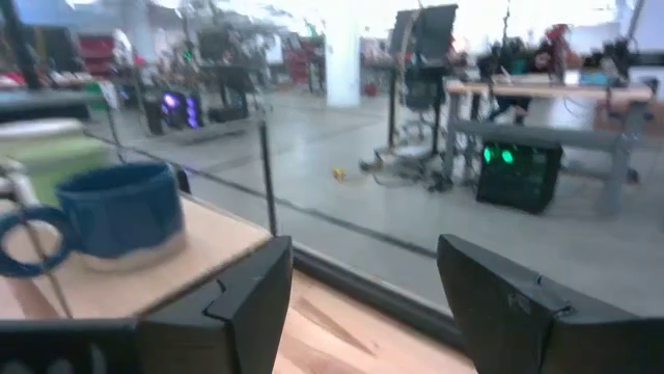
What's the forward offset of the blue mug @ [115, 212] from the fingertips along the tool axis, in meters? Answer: 0.185
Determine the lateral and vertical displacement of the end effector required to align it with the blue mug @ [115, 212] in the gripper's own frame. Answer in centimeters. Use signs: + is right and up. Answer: (-21.2, -7.4)
